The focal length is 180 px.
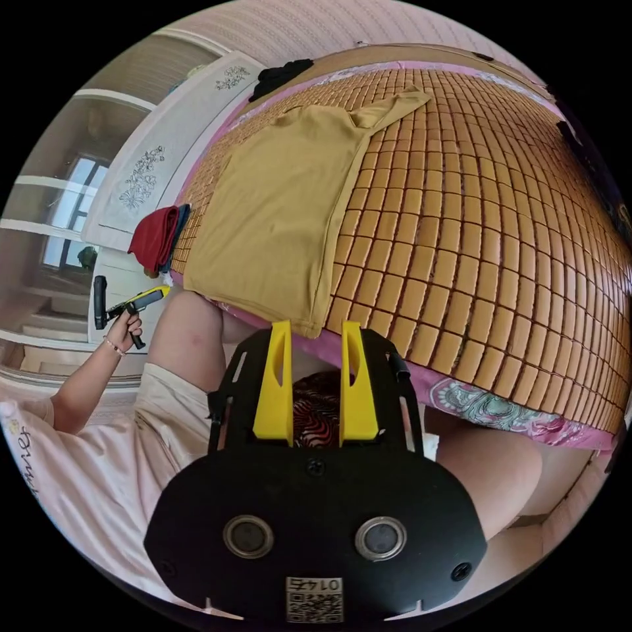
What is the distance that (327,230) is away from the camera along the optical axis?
20.6cm

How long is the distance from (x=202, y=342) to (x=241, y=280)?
183mm

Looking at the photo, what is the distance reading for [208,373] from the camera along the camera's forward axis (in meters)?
0.325

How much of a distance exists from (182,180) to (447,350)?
1283 mm

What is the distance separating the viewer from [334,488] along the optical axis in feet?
0.125

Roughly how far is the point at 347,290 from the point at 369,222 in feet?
0.270

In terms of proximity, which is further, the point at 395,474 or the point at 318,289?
the point at 318,289

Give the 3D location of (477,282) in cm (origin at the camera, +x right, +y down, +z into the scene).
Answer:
(14.4, -3.7, 12.5)

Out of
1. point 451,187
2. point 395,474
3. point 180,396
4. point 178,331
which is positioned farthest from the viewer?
point 178,331

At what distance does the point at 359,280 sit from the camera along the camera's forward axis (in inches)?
7.26

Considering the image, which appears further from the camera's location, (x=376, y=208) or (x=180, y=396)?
(x=180, y=396)

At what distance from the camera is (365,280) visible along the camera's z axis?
18.1 centimetres

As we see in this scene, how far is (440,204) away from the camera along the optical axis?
5.66 inches

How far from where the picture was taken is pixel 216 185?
16.36 inches

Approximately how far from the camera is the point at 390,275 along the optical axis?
169 mm

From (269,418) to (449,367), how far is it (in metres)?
0.152

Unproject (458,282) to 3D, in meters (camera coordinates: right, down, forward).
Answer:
(0.128, -0.036, 0.135)

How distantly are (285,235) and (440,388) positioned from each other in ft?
0.861

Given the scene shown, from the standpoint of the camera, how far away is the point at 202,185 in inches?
20.21

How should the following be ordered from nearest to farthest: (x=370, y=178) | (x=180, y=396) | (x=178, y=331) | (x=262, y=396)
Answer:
(x=262, y=396) < (x=370, y=178) < (x=180, y=396) < (x=178, y=331)

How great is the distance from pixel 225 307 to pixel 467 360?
1.333 feet

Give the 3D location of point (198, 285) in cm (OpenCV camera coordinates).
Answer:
(-26.6, -8.5, 36.4)
